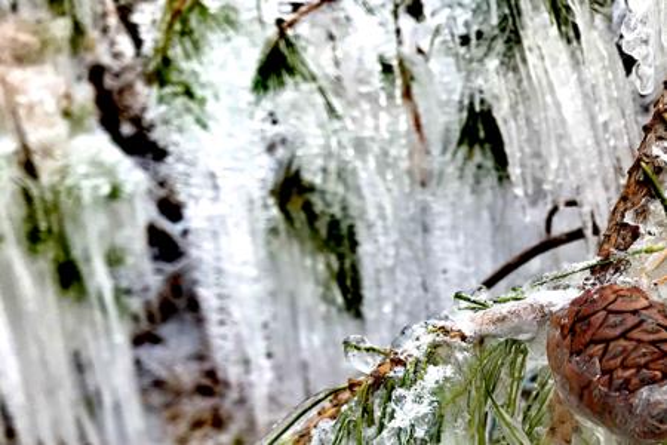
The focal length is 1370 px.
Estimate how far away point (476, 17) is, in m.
0.625
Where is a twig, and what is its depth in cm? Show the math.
Location: (532, 254)
Edge pixels: (482, 282), (583, 229)
Size in the image = √((583 − 482)² + (282 − 229)²) = 114 px
Real size ≈ 5.5 cm
Distance from the camera = focal length × real size ÷ size in the image = 1370 × 5.5 ÷ 114 = 66.1 cm
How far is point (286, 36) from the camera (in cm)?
69.5
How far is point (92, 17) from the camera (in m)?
0.831
